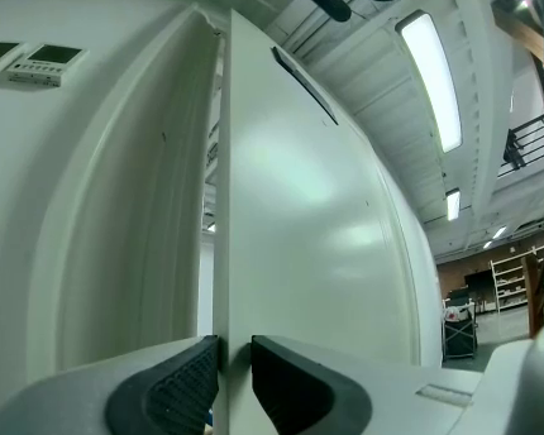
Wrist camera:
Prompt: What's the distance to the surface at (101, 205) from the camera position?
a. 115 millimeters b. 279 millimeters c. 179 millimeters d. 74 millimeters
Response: a

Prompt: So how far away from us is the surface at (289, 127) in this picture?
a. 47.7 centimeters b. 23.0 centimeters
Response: b

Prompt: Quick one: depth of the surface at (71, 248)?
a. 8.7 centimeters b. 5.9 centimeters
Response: a

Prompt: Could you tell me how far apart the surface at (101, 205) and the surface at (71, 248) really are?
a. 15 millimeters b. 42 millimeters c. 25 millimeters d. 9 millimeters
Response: b

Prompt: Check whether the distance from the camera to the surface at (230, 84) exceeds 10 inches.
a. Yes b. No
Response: b

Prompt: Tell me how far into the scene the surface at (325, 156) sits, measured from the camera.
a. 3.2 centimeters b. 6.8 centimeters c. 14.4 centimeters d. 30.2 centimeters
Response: d

